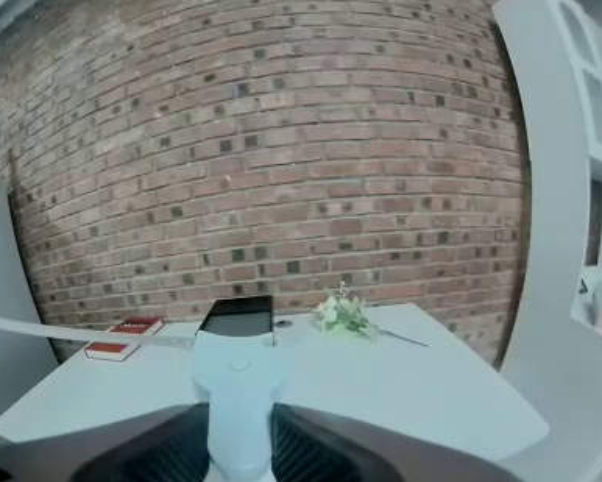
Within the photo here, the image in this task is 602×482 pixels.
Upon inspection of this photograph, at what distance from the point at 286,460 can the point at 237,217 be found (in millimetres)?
716

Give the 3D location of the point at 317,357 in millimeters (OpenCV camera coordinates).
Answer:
(49, 281, 532)

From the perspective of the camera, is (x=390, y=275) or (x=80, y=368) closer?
(x=80, y=368)

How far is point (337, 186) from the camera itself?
0.76 m

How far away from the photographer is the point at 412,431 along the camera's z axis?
0.31 meters

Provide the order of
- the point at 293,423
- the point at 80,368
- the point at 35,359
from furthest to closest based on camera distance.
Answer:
the point at 35,359, the point at 80,368, the point at 293,423

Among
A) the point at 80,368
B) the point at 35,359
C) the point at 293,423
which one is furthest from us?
the point at 35,359

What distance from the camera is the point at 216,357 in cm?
10.9

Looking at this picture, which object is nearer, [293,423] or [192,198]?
[293,423]

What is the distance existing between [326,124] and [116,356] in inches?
37.53

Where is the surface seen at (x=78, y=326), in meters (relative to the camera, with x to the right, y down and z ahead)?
(-0.992, 0.347, 0.711)

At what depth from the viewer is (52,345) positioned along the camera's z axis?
68.6 cm

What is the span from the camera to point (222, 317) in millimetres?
651

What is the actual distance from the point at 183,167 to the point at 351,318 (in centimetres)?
69.6

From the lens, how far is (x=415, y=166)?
2.554ft

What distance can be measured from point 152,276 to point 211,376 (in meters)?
0.80

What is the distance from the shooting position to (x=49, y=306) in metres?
0.68

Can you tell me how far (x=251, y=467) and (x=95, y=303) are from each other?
104.9 cm

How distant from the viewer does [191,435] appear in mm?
65

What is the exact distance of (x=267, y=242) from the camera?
0.76 metres

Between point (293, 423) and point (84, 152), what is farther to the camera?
point (84, 152)

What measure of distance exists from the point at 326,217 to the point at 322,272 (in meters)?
0.18

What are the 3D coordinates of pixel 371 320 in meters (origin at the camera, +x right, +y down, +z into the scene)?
(0.229, 0.240, 0.714)
